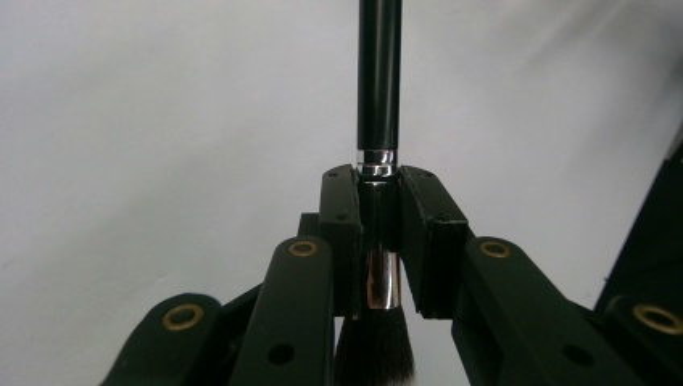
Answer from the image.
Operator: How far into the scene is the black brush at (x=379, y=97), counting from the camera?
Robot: Approximately 3.4 inches.
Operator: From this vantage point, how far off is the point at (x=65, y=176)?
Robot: Approximately 6.4 inches.
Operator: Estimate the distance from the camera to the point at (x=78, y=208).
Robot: Approximately 6.3 inches.
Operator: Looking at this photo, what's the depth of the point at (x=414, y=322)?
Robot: Approximately 7.4 inches.
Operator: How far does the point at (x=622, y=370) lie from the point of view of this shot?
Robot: Approximately 1.8 inches.
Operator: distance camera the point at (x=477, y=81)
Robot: Approximately 9.6 inches.
